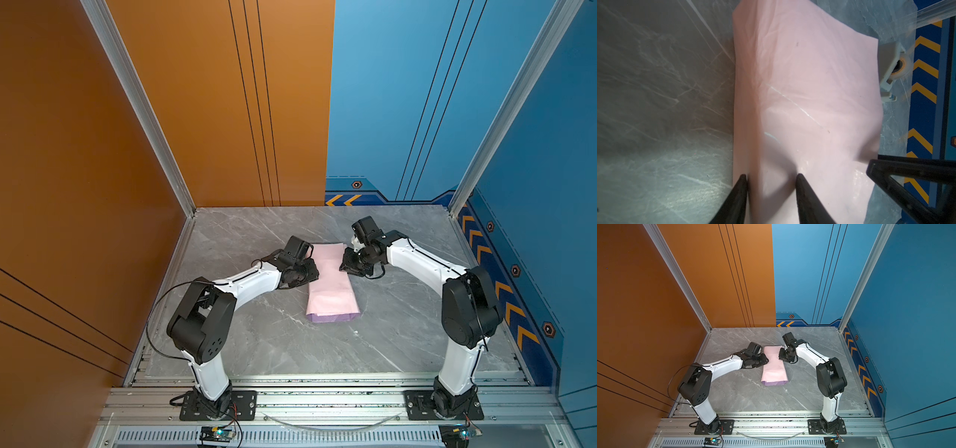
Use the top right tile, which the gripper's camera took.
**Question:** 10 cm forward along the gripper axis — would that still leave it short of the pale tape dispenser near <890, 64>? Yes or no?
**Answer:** yes

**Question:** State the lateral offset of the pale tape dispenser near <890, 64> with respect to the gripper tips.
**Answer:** right: 24.0 cm

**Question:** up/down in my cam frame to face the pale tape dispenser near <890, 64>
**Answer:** up

